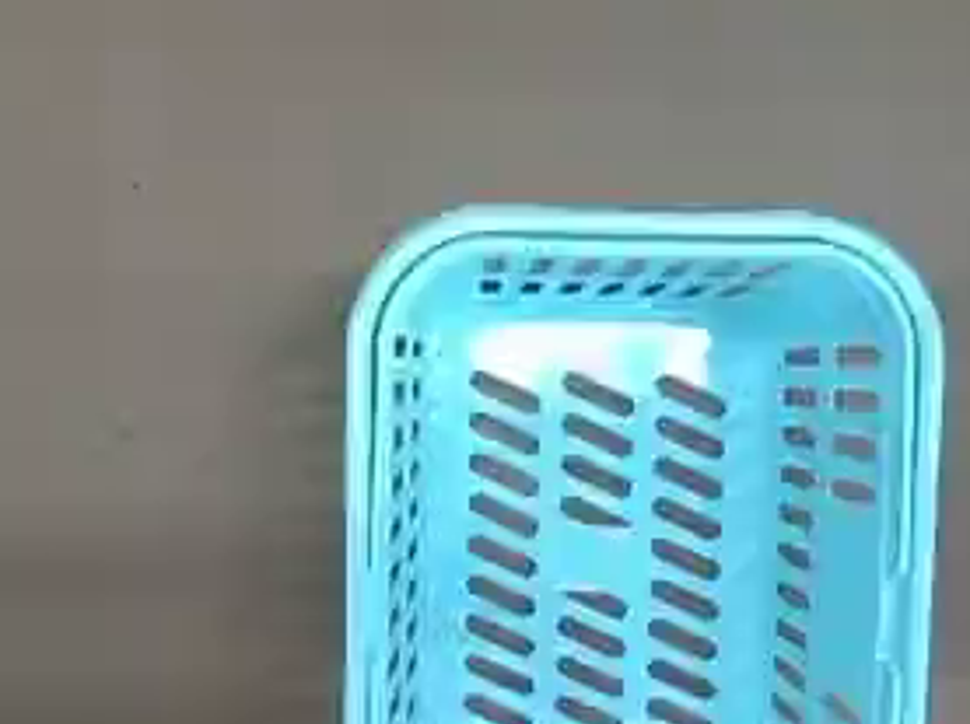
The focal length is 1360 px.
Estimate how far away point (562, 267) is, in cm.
49.8
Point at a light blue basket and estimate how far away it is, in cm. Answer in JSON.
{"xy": [646, 428], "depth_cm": 60.3}
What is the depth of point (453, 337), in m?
0.60
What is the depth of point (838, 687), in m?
0.52
